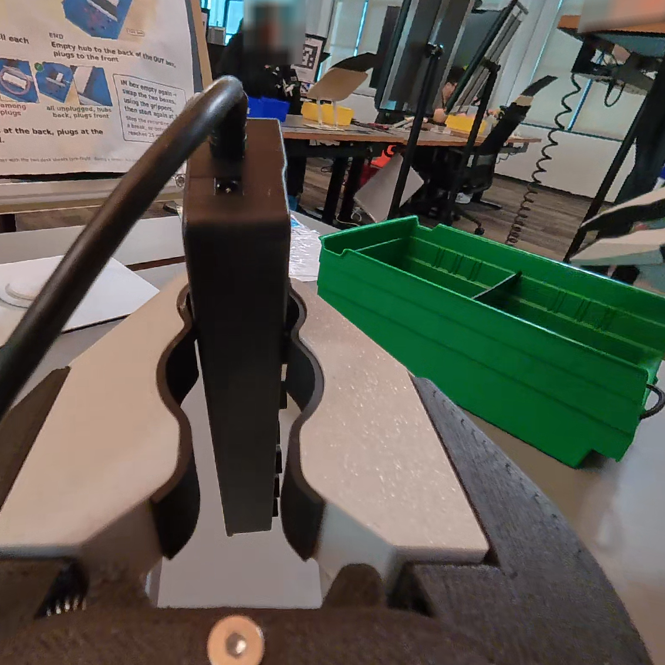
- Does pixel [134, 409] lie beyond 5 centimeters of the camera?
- Yes
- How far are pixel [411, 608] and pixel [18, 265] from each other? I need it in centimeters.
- 56.7 centimeters
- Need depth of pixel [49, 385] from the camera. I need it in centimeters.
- 8.1 centimeters
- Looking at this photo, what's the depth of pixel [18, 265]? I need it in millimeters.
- 480 millimeters
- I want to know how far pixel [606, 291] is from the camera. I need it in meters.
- 0.549 meters
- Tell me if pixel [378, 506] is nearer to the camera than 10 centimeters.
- Yes
